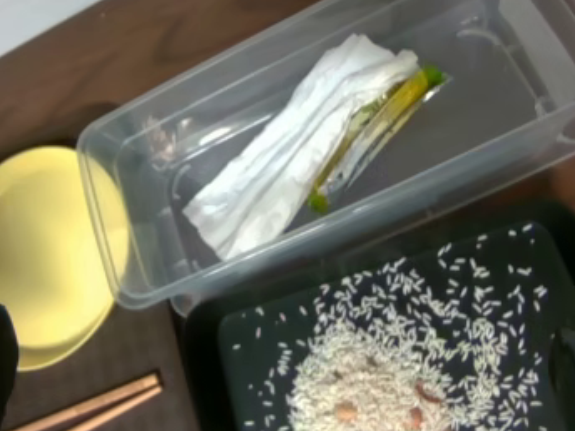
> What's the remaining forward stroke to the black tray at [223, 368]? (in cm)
22.8 cm
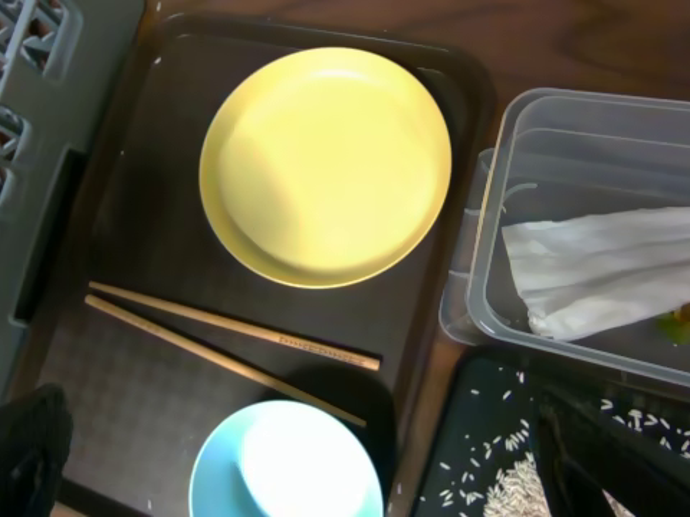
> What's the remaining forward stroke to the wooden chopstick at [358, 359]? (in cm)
19.7 cm
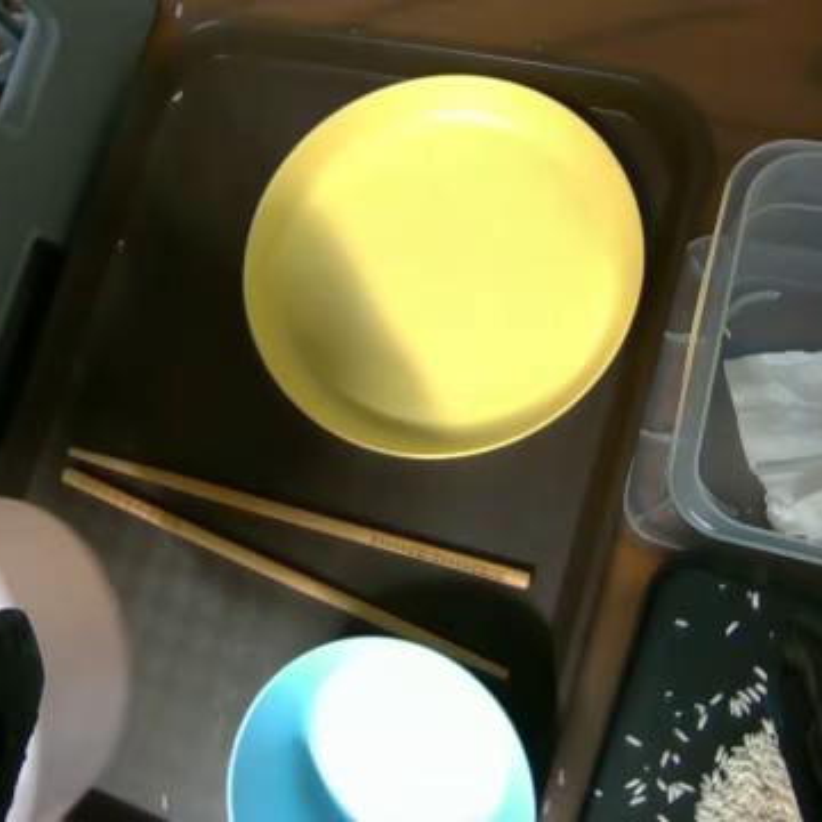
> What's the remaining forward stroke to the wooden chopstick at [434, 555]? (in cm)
20.8 cm
